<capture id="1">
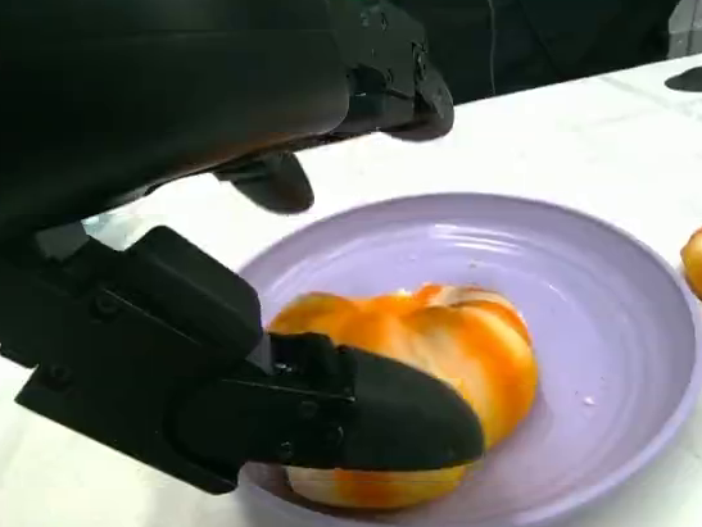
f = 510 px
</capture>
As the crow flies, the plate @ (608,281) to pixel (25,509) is 0.25 m.
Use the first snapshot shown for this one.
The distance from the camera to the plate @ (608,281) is 0.22 m.
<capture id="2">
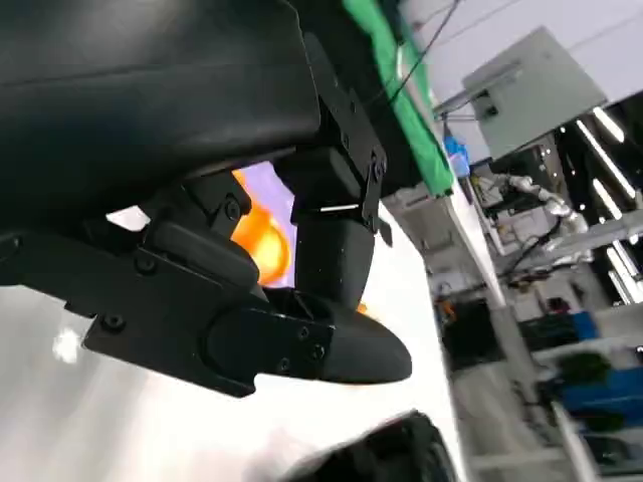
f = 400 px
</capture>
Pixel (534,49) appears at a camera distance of 1.41 m.
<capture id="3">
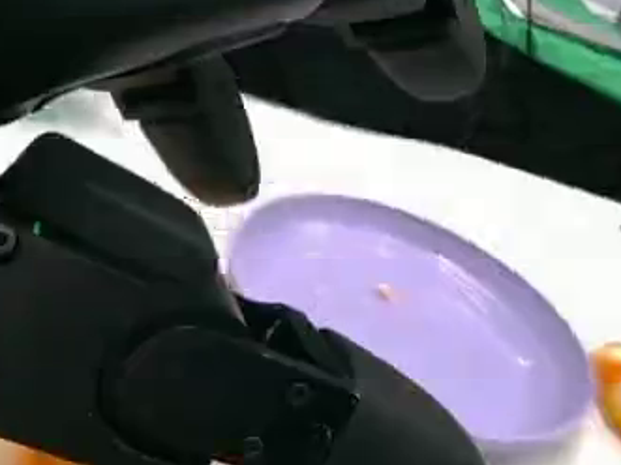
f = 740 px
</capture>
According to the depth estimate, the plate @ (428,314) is 0.42 m from the camera.
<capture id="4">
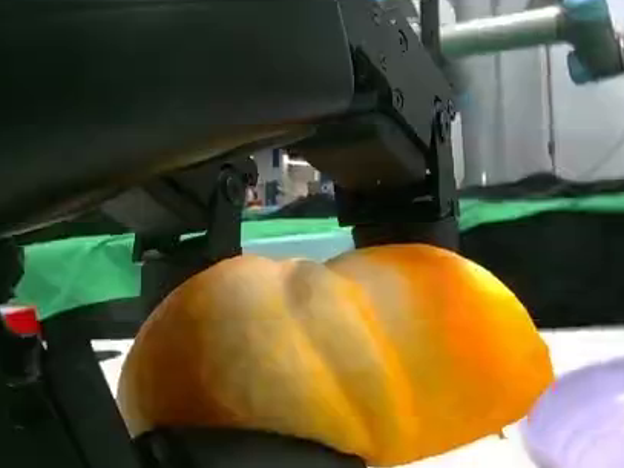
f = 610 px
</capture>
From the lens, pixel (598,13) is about 1.08 m away.
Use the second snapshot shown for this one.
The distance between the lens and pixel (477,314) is 2.39 m.
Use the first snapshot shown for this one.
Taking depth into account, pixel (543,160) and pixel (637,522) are 0.27 m apart.
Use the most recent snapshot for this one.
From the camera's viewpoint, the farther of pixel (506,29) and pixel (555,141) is pixel (555,141).
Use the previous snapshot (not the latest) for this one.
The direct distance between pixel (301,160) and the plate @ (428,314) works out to 0.18 m.
